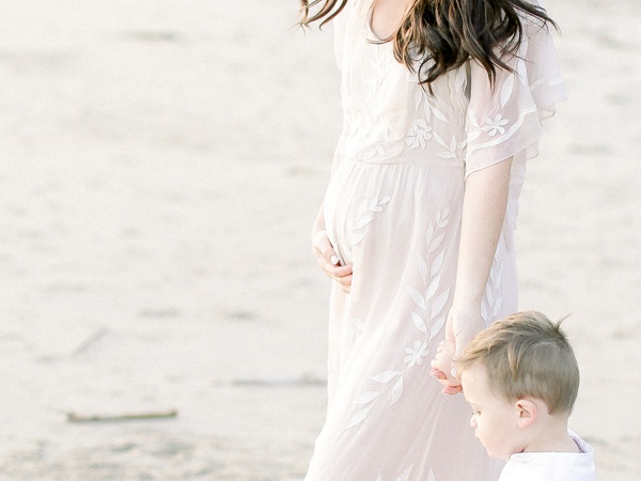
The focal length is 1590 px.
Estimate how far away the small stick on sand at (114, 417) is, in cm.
533.2
